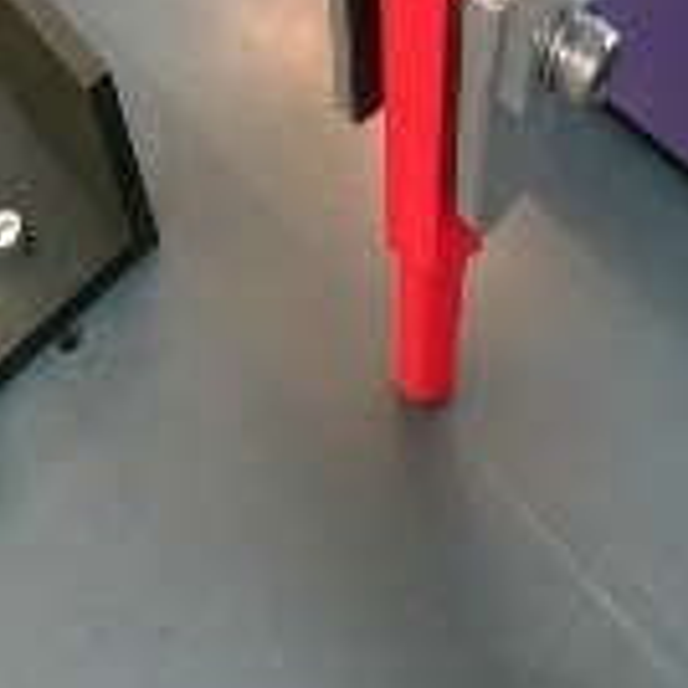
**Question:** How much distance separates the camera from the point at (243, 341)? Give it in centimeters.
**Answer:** about 21.2 cm

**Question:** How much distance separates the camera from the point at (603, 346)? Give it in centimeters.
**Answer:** about 20.4 cm

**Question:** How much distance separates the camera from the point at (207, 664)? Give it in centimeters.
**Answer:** about 17.8 cm

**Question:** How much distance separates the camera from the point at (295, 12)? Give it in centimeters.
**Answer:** about 26.4 cm

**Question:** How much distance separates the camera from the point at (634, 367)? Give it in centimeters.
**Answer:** about 20.1 cm

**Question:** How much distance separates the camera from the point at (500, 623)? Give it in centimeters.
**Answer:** about 17.7 cm

